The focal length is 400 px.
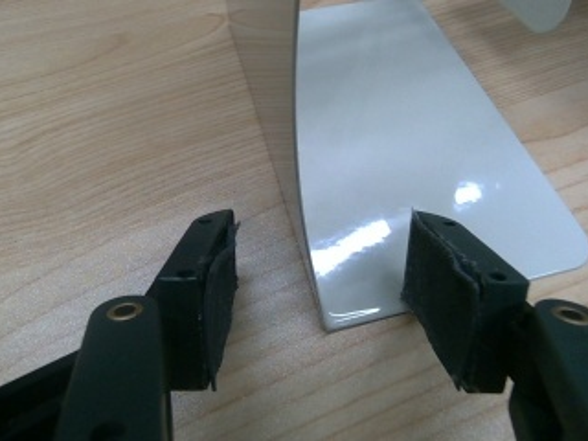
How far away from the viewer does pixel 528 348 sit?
62 millimetres

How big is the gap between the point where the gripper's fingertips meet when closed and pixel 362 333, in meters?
0.03

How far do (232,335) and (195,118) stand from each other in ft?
0.26

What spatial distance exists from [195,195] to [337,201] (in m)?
0.04

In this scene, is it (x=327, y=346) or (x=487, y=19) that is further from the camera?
(x=487, y=19)

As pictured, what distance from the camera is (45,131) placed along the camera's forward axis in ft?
0.44

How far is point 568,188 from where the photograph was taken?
0.433 feet

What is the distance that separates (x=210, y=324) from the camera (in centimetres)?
7.2

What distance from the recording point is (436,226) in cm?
8.4

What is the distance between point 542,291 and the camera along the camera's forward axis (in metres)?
0.11

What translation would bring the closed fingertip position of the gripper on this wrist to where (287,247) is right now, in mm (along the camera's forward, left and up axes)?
(3, 8, 0)

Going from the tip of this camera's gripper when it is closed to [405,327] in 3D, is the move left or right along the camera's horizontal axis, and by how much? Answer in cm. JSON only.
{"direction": "right", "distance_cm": 2.3}

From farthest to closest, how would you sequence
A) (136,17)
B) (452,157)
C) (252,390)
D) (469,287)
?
(136,17) → (452,157) → (252,390) → (469,287)

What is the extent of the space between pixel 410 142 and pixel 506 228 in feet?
0.14

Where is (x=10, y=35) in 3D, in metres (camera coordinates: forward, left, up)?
(0.160, 0.117, 0.076)

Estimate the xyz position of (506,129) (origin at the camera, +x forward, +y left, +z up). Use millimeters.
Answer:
(145, -76, 33)

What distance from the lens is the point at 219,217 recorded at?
0.09 meters

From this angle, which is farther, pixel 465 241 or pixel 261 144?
pixel 261 144

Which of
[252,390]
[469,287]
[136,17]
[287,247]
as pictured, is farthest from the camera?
[136,17]

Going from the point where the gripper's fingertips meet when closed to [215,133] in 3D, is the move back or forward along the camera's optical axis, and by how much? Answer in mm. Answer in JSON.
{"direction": "forward", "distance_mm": 24}

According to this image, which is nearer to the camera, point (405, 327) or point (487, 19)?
point (405, 327)

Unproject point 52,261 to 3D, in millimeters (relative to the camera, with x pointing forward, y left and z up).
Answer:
(110, 68, -12)

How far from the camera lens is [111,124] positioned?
0.14m

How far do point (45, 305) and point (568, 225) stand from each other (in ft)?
0.51

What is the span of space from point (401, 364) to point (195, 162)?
86 millimetres

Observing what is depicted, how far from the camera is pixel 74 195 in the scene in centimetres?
12.2

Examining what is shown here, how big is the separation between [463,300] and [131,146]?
0.11m
